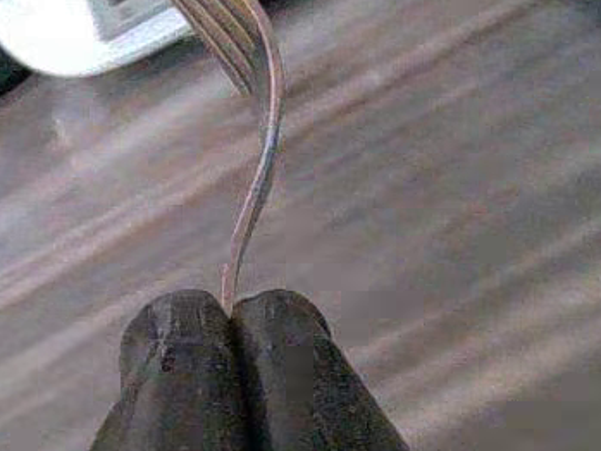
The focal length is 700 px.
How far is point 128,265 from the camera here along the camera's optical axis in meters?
0.26

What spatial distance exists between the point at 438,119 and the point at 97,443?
0.19m

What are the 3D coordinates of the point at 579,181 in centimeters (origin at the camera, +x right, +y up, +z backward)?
(6.8, 1.0, -18.6)

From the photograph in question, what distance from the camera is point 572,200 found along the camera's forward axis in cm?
18.2

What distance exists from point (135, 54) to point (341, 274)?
0.26 metres

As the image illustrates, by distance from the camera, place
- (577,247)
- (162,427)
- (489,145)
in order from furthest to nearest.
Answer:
(489,145)
(577,247)
(162,427)

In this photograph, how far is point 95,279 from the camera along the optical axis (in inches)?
10.33

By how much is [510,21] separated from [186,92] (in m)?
0.17

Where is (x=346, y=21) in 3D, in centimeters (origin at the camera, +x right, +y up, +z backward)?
(2.1, 9.6, -34.5)

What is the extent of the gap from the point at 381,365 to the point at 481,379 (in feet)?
0.08

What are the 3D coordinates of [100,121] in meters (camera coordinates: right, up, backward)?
(-0.118, 0.062, -0.408)

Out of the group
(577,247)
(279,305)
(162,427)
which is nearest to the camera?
(162,427)

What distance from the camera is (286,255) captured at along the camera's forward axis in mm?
217

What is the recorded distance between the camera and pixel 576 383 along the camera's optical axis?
0.462 ft

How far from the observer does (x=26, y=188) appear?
381 millimetres

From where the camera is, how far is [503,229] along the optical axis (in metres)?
0.18

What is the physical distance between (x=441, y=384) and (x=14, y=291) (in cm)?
20.2

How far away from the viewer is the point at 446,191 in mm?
207

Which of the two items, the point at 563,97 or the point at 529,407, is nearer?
the point at 529,407

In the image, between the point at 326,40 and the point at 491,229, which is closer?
the point at 491,229

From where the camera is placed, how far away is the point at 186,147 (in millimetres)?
319

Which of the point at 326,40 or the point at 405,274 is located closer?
the point at 405,274

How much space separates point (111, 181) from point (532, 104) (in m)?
0.19
